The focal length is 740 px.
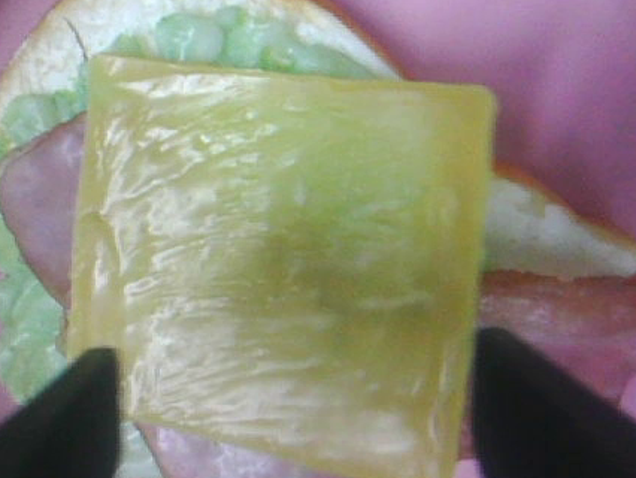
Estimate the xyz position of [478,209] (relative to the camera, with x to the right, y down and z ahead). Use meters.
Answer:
(0.030, -0.006, 0.144)

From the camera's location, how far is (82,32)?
6.28 inches

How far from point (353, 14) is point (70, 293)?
0.088 metres

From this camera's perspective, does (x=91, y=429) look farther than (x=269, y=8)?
No

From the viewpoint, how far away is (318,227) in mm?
145

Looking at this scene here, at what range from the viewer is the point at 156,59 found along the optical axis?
157 mm

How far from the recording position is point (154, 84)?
151mm

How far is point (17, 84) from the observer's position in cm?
16.3

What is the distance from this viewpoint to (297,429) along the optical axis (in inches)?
5.96

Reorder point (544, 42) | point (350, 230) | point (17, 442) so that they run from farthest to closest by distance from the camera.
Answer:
point (544, 42), point (350, 230), point (17, 442)

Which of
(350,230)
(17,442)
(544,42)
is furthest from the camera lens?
(544,42)

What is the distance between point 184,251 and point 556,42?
0.306ft

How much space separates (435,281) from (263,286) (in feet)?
0.109

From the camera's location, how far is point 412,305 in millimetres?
145

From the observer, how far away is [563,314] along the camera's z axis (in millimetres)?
157

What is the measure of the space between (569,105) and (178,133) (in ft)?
0.286

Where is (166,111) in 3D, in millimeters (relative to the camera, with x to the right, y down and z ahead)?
(-31, -26, 150)

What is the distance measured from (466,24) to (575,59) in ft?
0.082

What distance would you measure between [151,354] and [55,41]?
0.072m

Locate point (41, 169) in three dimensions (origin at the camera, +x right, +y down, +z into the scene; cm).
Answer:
(-6.1, -1.5, 16.1)

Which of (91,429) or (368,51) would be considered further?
(368,51)

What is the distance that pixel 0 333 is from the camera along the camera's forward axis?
0.175m
